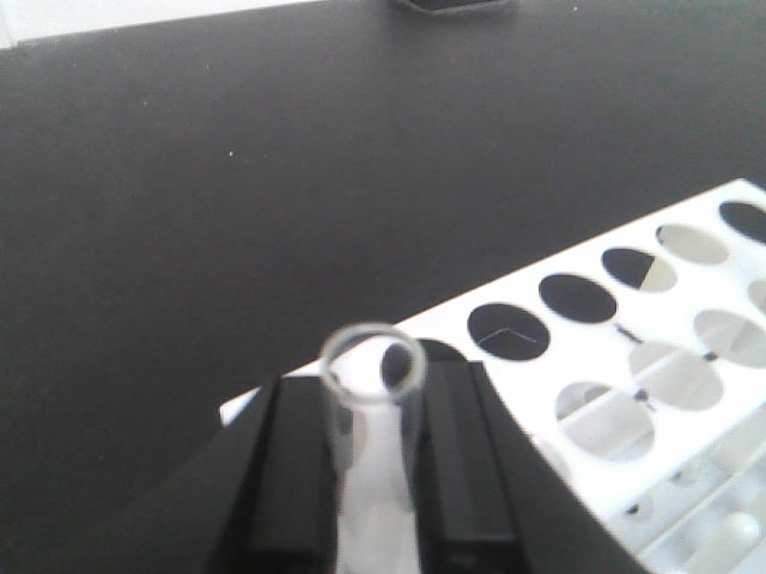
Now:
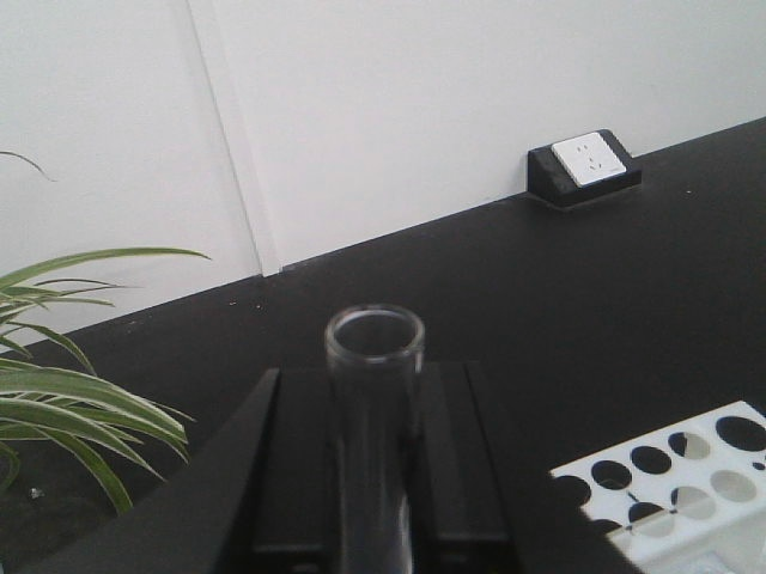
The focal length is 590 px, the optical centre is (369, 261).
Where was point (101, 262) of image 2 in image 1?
out of view
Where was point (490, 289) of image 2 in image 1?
[336, 90]
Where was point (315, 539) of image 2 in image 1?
on the gripper
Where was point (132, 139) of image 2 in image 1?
out of view
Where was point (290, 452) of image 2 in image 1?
on the gripper
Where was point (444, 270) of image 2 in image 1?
[273, 64]
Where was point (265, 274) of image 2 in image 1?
out of view
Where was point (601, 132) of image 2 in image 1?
out of view
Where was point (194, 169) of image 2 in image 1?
out of view
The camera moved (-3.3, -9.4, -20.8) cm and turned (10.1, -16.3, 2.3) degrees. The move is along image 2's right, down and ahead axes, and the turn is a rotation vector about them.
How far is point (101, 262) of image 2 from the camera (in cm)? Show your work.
In image 1: out of view, so can't triangulate
Estimated depth ~ 75.7 cm
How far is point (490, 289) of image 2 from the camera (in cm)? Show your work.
In image 1: (336, 90)
Lens distortion: small
Without the rotation = (336, 90) rotated by (-10.1, 16.3, -2.3) degrees = (500, 194)
Shift in y = 194 - 289 = -95 px
Pixels from centre = 194 - 261 = -67 px
Depth = (focal length * move down - pixels from centre * move ahead) / shift = (590 * (-9.4) - (-67) * (-20.8)) / (-95) = (-5546 - 1393.6) / (-95) = -6939.6 / (-95) = 73.0 cm
